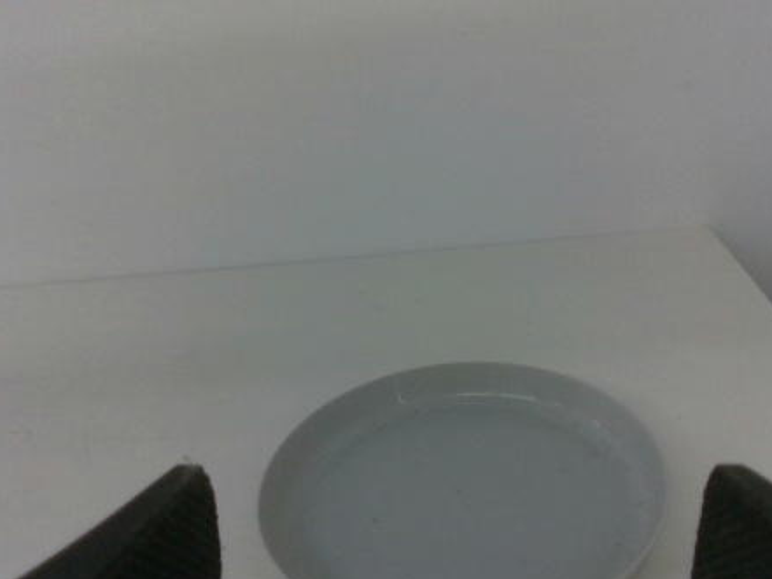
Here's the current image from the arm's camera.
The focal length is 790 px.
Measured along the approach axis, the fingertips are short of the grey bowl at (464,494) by 22.3 cm.
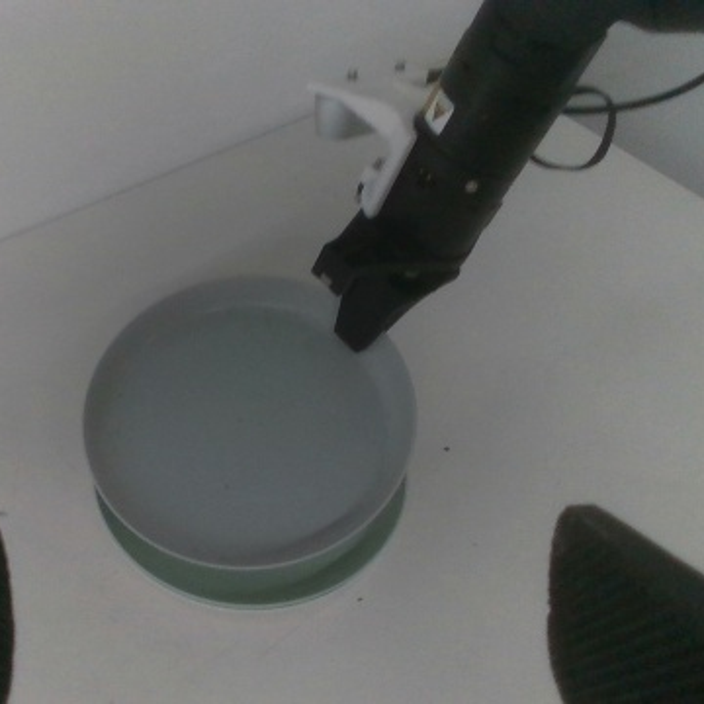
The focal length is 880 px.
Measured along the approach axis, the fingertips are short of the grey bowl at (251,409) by 37.2 cm.
